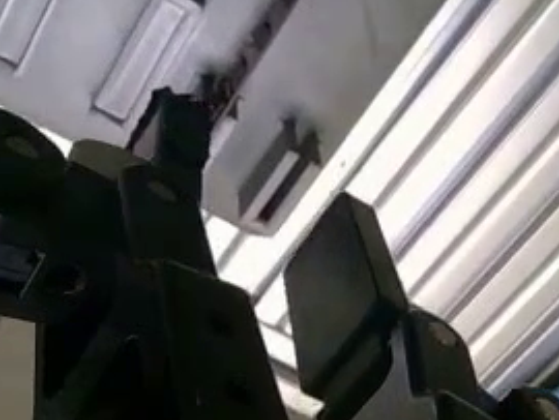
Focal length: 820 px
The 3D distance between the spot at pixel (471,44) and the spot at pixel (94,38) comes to 14 centimeters.
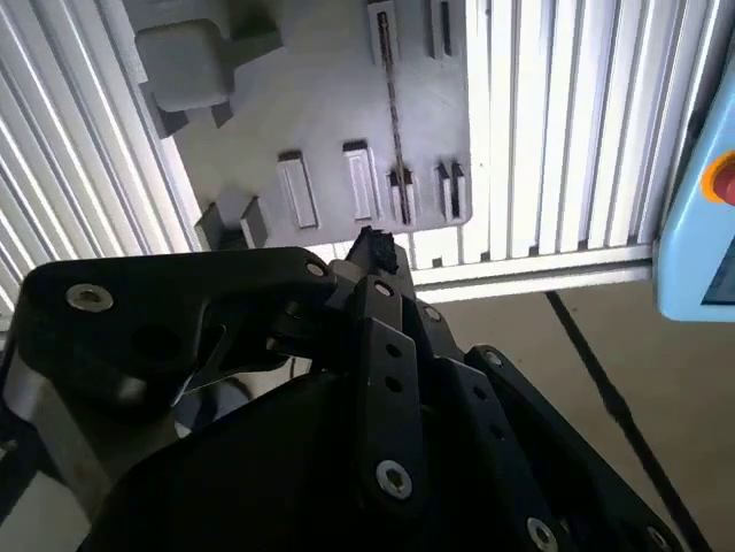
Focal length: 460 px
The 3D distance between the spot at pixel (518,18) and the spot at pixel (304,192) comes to 18 centimeters.
